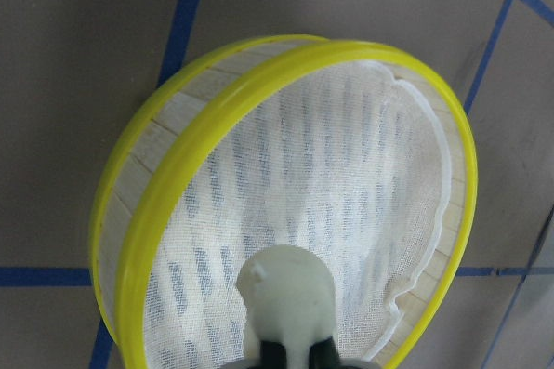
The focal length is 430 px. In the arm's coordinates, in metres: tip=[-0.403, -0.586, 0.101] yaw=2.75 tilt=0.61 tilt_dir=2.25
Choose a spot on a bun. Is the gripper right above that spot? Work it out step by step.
Bun: pixel (291, 293)
Going straight down, the gripper lands at: (212, 259)
Offset right in the image ≈ -0.003 m
Offset up in the image ≈ 0.025 m (measured in the arm's xy plane; from this camera angle, the point appears below the landing spot)
Image right, in the arm's axes = (cos(yaw), sin(yaw)) = (cos(2.75), sin(2.75)) = (-0.924, 0.382)
Image up, in the arm's axes = (-sin(yaw), cos(yaw)) = (-0.382, -0.924)
Move = offset right × image right + offset up × image up = -0.003 × (-0.924, 0.382) + 0.025 × (-0.382, -0.924) = (-0.007, -0.024) m
Goal = tip + move = (-0.403, -0.586) + (-0.007, -0.024) = (-0.410, -0.610) m
Distance to move = √((-0.007)² + (-0.024)²) = 0.025 m
Lined up (within 0.02 m)? 0.025 ≥ 0.02, so no
